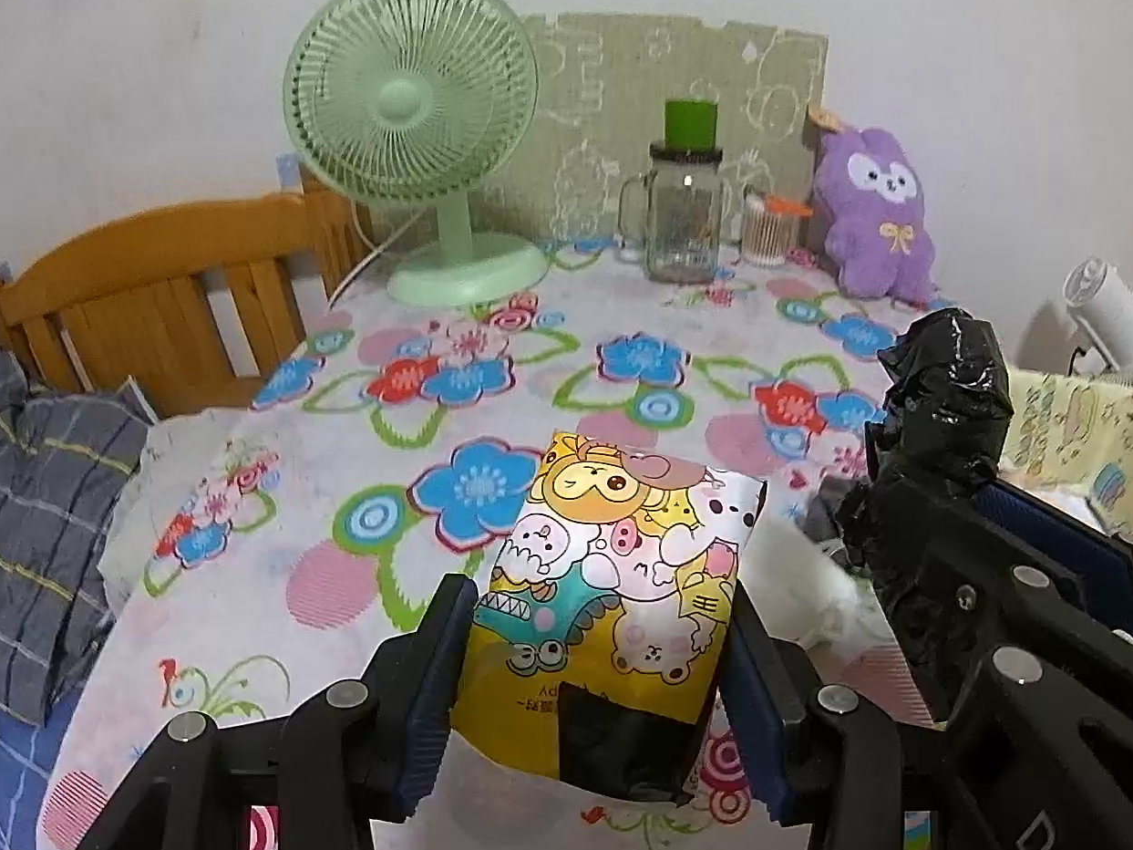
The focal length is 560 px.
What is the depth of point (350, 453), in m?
0.359
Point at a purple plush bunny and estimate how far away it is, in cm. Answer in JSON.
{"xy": [867, 223], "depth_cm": 51.3}
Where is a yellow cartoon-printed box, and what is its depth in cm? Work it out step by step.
Pixel: (614, 577)
Endpoints: (486, 585), (722, 646)
Size in pixels = sqrt((722 - 486)^2 + (646 - 585)^2) = 244 px
Physical size ≈ 4.6 cm
Distance from the camera = focal length * physical size / size in pixels = 560 * 4.6 / 244 = 10.6 cm
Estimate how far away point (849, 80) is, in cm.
51.5
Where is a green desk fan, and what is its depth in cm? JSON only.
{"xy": [411, 79], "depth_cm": 34.7}
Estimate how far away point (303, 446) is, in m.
0.366
